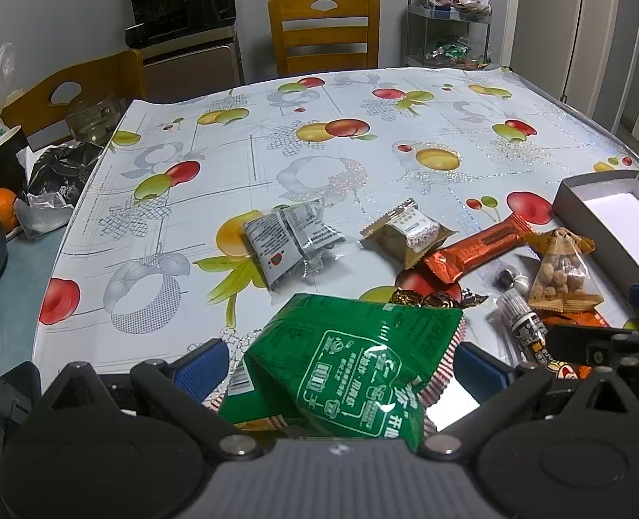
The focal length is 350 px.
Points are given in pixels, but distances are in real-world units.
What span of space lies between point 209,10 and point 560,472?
140.2 centimetres

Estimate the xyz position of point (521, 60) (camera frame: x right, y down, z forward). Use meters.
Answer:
(1.591, -1.594, 2.078)

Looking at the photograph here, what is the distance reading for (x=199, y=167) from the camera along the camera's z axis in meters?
0.41

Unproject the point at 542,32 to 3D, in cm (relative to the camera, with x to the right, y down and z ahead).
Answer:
(162.9, -170.0, 175.4)

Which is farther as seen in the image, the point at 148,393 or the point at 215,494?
the point at 148,393

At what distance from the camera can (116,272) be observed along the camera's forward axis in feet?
0.98

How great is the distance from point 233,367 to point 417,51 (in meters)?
1.54

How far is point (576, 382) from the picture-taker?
7.9 cm

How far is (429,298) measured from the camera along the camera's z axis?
0.791 ft

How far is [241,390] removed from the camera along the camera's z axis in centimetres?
16.6

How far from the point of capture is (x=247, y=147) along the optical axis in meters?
0.44

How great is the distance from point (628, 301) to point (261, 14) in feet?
4.89

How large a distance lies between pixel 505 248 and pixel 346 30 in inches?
48.12

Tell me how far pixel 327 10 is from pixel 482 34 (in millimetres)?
704

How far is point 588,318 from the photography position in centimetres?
19.9

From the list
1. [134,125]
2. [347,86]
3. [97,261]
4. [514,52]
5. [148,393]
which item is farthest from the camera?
[514,52]

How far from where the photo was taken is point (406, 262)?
263mm

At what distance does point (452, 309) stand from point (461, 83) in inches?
23.36

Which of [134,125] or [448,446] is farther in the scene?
[134,125]

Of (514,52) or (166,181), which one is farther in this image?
(514,52)

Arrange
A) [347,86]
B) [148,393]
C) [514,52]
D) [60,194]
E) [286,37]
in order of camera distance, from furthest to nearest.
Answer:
[514,52], [286,37], [347,86], [60,194], [148,393]

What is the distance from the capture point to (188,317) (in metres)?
0.26

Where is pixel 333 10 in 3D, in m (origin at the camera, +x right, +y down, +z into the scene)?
(0.042, -0.954, 1.077)
